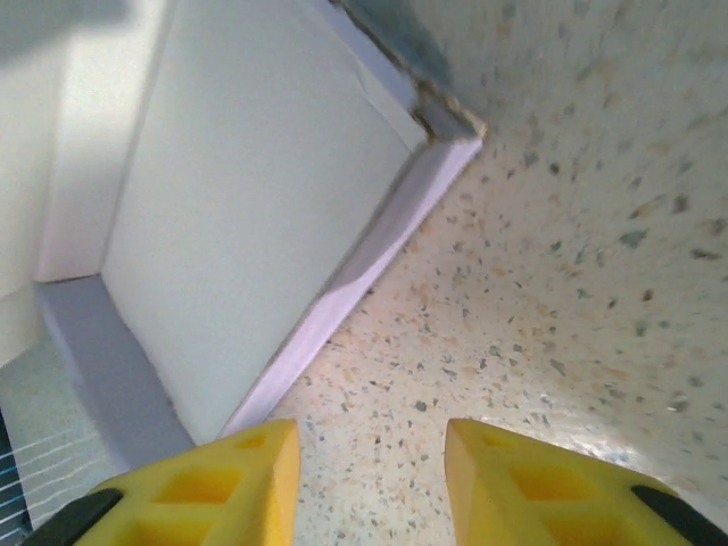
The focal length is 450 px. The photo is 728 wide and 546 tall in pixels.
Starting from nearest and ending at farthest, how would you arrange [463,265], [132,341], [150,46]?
1. [463,265]
2. [150,46]
3. [132,341]

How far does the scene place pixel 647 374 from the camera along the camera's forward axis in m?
0.091

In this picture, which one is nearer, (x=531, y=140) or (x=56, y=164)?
(x=531, y=140)

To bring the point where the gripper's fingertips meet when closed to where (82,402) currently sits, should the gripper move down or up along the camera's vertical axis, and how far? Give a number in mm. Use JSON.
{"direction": "down", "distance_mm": 23}

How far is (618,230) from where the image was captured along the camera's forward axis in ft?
0.293

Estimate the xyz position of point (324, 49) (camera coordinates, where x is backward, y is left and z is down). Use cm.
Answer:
(-12.6, 1.2, -6.5)

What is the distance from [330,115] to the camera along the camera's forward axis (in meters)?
0.129

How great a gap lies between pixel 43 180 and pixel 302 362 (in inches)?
5.62

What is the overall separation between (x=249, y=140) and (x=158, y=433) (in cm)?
14.8

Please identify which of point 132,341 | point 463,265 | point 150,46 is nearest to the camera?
point 463,265

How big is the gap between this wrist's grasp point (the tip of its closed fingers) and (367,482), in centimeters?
6.5

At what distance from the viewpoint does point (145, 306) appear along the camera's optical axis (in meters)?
0.226

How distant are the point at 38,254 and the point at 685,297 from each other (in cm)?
26.0

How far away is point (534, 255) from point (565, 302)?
1.2 cm

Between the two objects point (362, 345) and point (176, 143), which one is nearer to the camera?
point (362, 345)

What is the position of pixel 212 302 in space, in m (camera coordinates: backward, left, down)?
(-0.186, 0.064, 0.010)

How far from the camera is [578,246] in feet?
0.310

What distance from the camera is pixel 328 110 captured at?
0.130 metres

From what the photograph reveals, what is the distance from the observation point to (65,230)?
21.6cm

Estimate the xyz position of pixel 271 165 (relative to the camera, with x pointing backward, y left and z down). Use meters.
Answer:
(-0.149, 0.032, -0.037)

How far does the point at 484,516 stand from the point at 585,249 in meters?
0.058

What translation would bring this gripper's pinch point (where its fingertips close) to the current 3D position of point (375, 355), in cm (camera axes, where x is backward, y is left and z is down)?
(-4.2, -0.2, -1.1)

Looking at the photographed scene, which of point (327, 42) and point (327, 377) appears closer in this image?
point (327, 42)

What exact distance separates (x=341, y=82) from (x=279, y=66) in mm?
27

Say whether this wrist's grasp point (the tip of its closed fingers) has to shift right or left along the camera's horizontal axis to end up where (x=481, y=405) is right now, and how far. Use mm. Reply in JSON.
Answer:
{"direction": "right", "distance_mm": 29}

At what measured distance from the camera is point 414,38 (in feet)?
0.357

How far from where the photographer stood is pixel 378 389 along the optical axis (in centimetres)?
13.7
